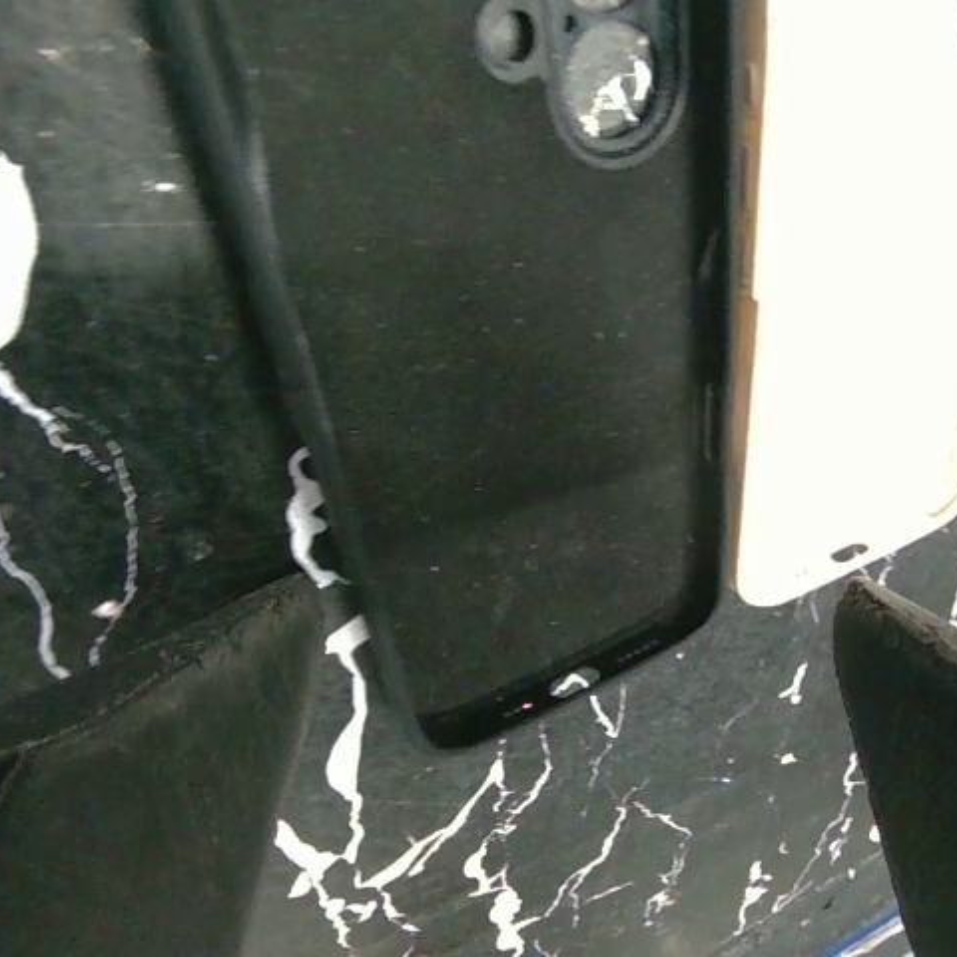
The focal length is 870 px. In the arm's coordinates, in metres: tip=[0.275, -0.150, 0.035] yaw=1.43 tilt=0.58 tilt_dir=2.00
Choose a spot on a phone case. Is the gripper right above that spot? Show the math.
Phone case: pixel (910, 140)
Spot straight below the gripper: (521, 527)
Offset right in the image: about 0.081 m
Offset up in the image: about 0.064 m
Image right, in the arm's axes = (cos(yaw), sin(yaw)) = (cos(1.43), sin(1.43)) = (0.140, 0.990)
Image up, in the arm's axes = (-sin(yaw), cos(yaw)) = (-0.990, 0.140)
Move = offset right * image right + offset up * image up = 0.081 * (0.140, 0.990) + 0.064 * (-0.990, 0.140) = (-0.052, 0.089) m
Goal = tip + move = (0.275, -0.150) + (-0.052, 0.089) = (0.223, -0.061) m
Distance to move = sqrt((-0.052)^2 + 0.089^2) = 0.103 m
Lined up (within 0.02 m)? 0.103 >= 0.02, so no
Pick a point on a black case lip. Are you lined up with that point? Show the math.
Black case lip: pixel (200, 70)
Spot straight below the gripper: (521, 527)
Offset right in the image: about -0.040 m
Offset up in the image: about 0.082 m
Image right, in the arm's axes = (cos(yaw), sin(yaw)) = (cos(1.43), sin(1.43)) = (0.140, 0.990)
Image up, in the arm's axes = (-sin(yaw), cos(yaw)) = (-0.990, 0.140)
Move = offset right * image right + offset up * image up = -0.040 * (0.140, 0.990) + 0.082 * (-0.990, 0.140) = (-0.087, -0.028) m
Goal = tip + move = (0.275, -0.150) + (-0.087, -0.028) = (0.188, -0.178) m
Distance to move = sqrt((-0.087)^2 + (-0.028)^2) = 0.091 m
Lined up (within 0.02 m)? 0.091 >= 0.02, so no
